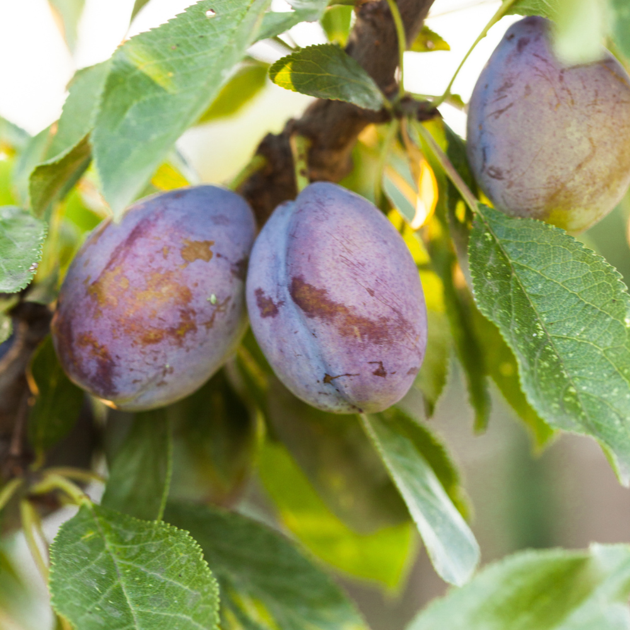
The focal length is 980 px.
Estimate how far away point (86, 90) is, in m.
0.207
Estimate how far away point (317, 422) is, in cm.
24.1
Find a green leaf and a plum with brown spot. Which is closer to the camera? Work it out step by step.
Green leaf: pixel (453, 292), depth ≈ 22.3 cm
Plum with brown spot: pixel (336, 301), depth ≈ 17.1 cm
Depths: 17.1 < 22.3
Answer: plum with brown spot
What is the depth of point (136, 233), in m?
0.186
